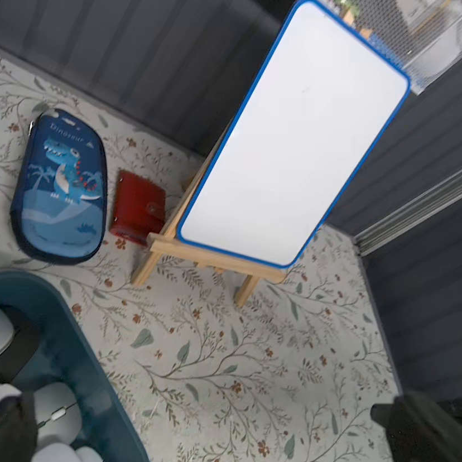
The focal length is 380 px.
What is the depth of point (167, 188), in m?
0.638
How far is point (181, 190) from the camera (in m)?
0.658
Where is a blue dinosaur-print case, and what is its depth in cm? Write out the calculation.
Location: (60, 195)
Endpoints: (19, 177), (106, 198)
Span in the image = sqrt((106 - 19)^2 + (198 - 177)^2) = 89 px
Actual span ≈ 10.7 cm
Distance from the camera = focal length * actual span / span in the image = 380 * 10.7 / 89 = 45.7 cm
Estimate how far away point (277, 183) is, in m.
0.486
